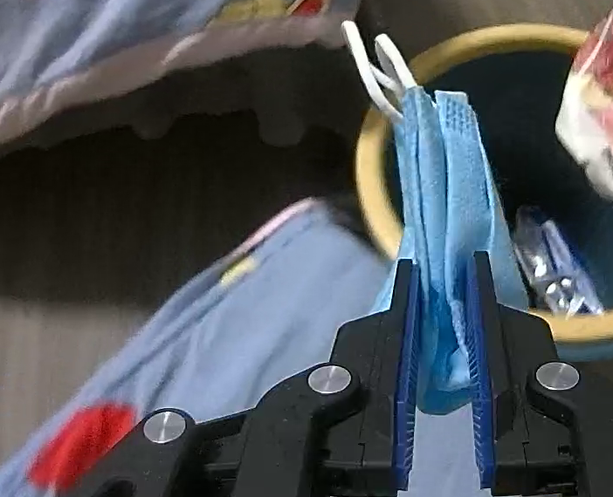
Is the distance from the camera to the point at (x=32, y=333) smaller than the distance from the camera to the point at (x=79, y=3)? No.
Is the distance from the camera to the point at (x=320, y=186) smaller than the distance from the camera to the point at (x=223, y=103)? No.
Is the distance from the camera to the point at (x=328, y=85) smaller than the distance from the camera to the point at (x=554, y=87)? No.
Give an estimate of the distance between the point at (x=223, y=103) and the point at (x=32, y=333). Around 15.6 in.
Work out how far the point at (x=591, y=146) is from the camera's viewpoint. Around 8.3 in.
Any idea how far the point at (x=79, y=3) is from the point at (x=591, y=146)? Around 14.7 in.
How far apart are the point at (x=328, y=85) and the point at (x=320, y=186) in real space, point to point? Around 6.9 in.
